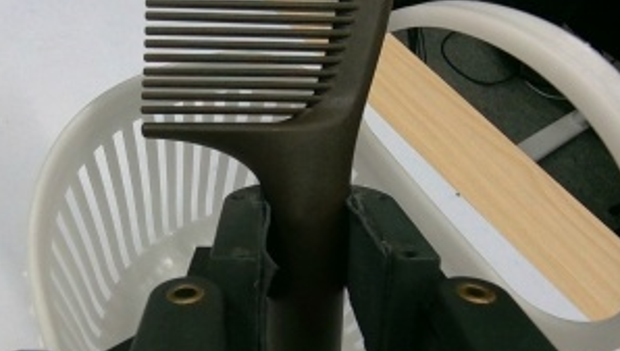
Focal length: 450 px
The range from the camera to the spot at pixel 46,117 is 0.21 m.
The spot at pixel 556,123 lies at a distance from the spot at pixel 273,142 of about 1.55 m.
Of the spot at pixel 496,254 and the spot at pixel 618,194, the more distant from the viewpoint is the spot at pixel 618,194.
